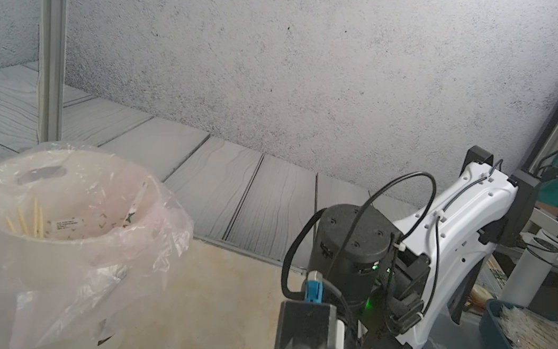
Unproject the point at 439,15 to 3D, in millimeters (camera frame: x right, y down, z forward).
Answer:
(304, -279, 630)

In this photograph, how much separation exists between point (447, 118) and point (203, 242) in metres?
0.58

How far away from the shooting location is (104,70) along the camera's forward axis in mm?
766

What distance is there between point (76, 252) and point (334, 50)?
532 mm

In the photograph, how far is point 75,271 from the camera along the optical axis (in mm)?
394

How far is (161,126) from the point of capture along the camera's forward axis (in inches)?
30.95

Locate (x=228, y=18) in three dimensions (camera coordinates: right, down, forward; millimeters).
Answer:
(-94, -285, 689)

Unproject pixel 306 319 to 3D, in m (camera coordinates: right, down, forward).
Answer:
(0.015, 0.070, 0.187)

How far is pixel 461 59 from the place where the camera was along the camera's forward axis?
0.66 metres

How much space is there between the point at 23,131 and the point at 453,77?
0.88 metres

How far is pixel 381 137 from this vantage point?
0.74 m

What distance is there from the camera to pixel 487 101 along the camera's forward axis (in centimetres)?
68.1

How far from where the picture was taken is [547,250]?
29.20 inches

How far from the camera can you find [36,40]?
72.0 centimetres

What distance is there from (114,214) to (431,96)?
600 mm

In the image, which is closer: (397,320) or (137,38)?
(397,320)

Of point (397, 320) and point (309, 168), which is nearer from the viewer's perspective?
point (397, 320)

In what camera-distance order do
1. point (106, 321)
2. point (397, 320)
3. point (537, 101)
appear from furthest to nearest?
1. point (537, 101)
2. point (106, 321)
3. point (397, 320)

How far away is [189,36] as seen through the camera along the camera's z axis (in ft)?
2.34

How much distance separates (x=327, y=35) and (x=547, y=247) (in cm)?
63.9

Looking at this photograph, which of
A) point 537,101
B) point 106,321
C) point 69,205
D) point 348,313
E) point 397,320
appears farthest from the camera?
point 537,101

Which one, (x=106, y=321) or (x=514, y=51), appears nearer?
(x=106, y=321)

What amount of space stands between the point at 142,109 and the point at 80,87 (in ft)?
0.45
